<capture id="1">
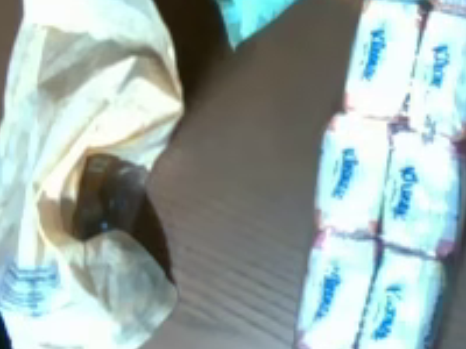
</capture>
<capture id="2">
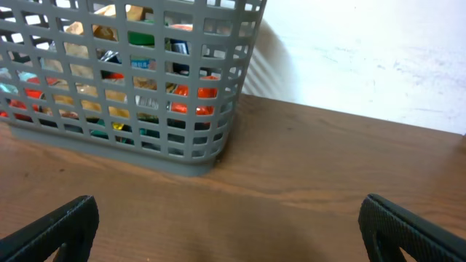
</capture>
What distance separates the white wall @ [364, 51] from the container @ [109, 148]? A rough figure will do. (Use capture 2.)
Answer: 22 in
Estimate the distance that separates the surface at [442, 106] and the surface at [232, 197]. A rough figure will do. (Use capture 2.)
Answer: 24 in
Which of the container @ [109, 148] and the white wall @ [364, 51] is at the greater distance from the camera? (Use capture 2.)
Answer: the white wall
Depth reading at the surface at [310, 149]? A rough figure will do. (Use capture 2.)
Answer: 18 in
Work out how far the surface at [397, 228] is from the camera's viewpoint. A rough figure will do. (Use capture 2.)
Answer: 3 in
